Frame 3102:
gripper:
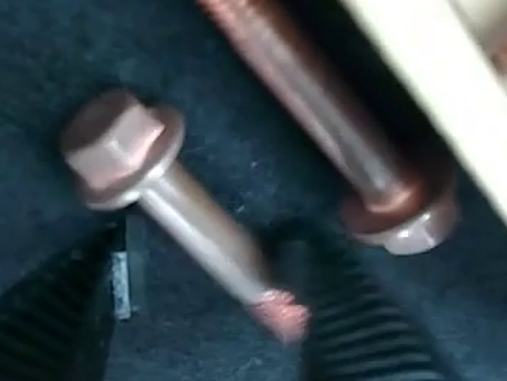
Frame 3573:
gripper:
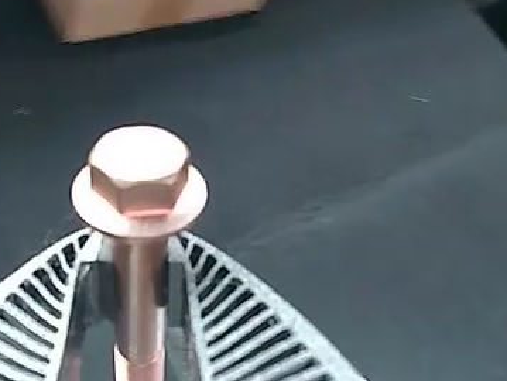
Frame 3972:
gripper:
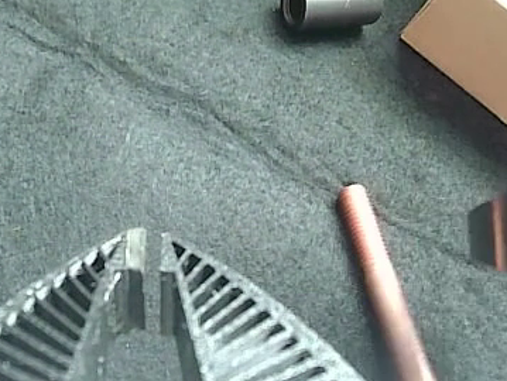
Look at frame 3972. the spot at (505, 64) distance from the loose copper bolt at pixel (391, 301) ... 9.1 cm
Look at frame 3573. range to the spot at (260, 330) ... 10.3 cm
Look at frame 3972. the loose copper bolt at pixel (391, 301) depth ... 19.3 cm
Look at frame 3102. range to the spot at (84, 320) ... 9.3 cm
